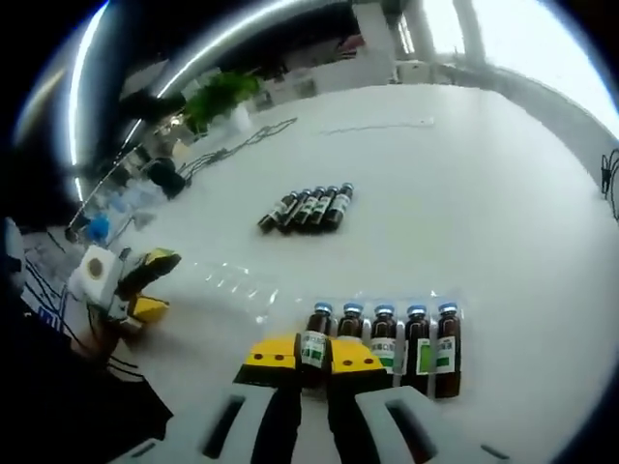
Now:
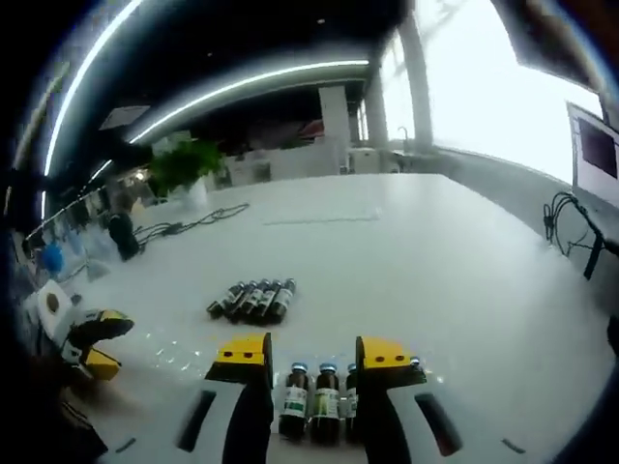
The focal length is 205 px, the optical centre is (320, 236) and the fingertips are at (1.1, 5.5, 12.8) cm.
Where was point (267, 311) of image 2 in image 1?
[322, 219]
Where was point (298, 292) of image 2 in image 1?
[355, 198]
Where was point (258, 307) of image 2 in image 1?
[313, 215]
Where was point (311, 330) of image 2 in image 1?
[370, 238]
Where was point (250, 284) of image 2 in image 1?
[304, 193]
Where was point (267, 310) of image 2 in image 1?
[322, 218]
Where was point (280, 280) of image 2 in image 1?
[335, 186]
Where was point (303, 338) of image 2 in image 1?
[358, 251]
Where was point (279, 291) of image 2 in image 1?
[334, 197]
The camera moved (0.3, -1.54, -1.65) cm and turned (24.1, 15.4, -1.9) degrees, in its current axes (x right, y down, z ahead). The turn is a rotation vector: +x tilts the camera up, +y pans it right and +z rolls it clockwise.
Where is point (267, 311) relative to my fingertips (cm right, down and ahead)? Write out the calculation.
Same point in image 1: (322, 219)
Lens distortion: small
Without the rotation = (322, 219) rotated by (-24.1, -15.4, 1.9) degrees = (262, 309)
Shift in x = 262 − 267 = -5 px, too small to triangulate
Depth ≈ 22.6 cm
Right of the camera ≈ -6.3 cm
Down from the camera ≈ 8.9 cm
Offset = (right, down, depth) − fingertips = (-6.3, 8.9, 22.6) − (1.1, 5.5, 12.8) = (-7.4, 3.4, 9.8) cm
Between the fingers? no
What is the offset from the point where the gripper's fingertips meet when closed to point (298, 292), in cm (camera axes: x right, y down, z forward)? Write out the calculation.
Same point in image 1: (355, 198)
Lens distortion: small
Without the rotation = (355, 198) rotated by (-24.1, -15.4, 1.9) degrees = (299, 286)
Shift in y = 286 − 292 = -6 px, too small to triangulate
Depth ≈ 26.5 cm
Right of the camera ≈ -2.8 cm
Down from the camera ≈ 7.5 cm
Offset = (right, down, depth) − fingertips = (-2.8, 7.5, 26.5) − (1.1, 5.5, 12.8) = (-3.9, 2.0, 13.7) cm
Between the fingers? no
